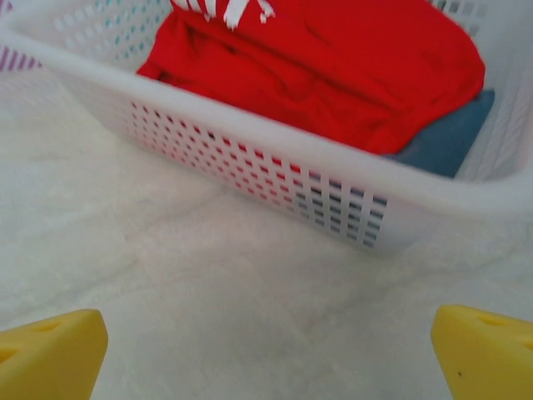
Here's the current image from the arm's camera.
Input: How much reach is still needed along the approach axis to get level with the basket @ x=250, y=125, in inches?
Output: 2.8 in
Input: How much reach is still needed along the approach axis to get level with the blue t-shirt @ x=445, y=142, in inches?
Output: 5.0 in
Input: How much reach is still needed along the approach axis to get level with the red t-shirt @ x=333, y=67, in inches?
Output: 6.0 in
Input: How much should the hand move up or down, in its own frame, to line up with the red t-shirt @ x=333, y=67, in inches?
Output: up: 2.3 in
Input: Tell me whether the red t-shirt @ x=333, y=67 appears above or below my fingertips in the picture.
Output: above
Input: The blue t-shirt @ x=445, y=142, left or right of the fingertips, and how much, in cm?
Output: right: 11.0 cm
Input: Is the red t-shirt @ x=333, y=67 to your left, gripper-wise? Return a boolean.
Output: false
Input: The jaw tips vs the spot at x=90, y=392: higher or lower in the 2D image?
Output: higher
